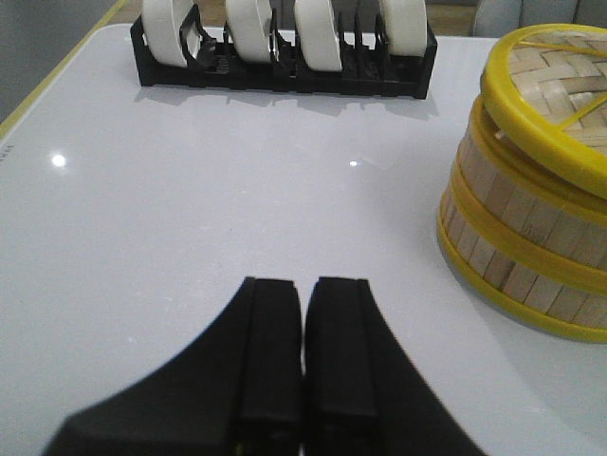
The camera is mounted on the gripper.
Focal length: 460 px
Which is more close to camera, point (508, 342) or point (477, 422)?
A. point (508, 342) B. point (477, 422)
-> B
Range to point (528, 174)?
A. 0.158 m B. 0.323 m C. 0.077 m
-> B
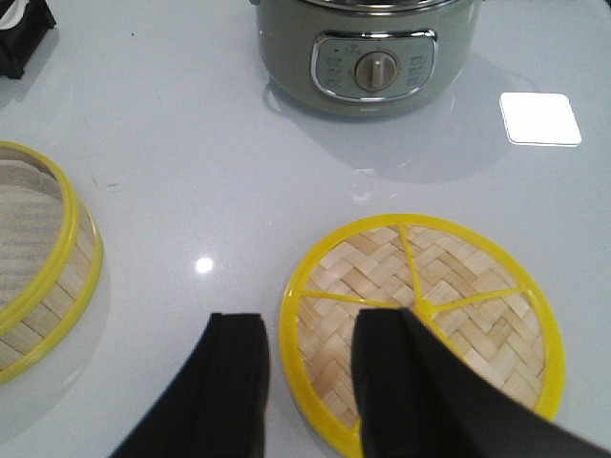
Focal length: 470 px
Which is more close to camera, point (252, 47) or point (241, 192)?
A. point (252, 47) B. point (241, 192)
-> B
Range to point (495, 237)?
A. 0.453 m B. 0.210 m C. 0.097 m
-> A
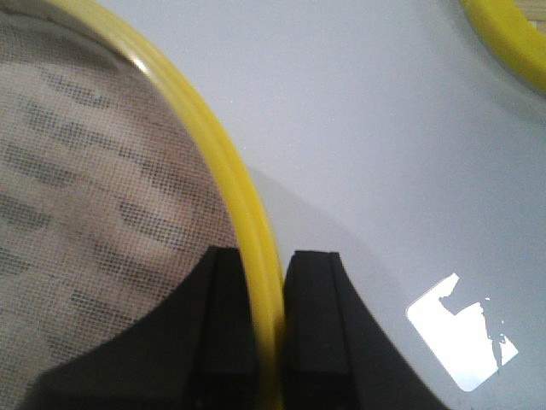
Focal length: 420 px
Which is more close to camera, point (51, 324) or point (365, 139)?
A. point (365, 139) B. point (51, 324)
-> B
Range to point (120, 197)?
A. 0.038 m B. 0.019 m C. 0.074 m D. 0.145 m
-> D
